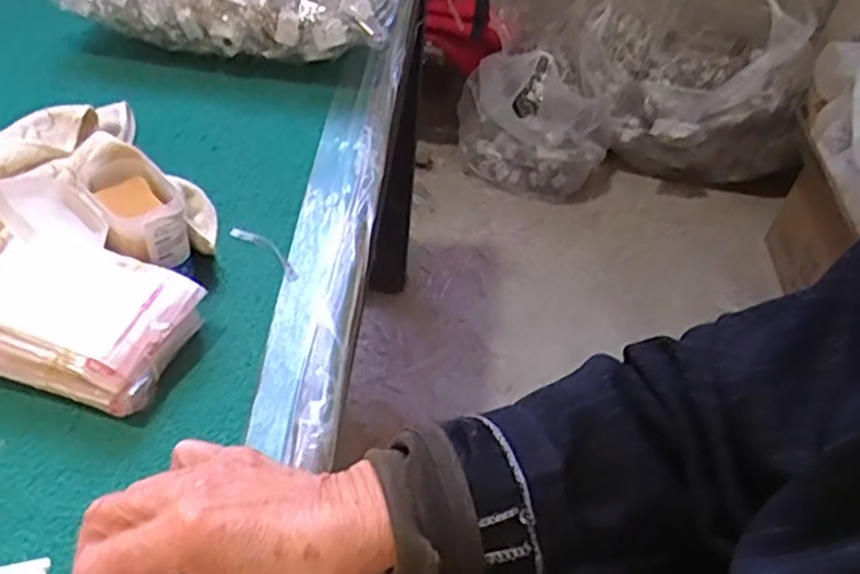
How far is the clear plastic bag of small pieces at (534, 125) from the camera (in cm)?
139.8
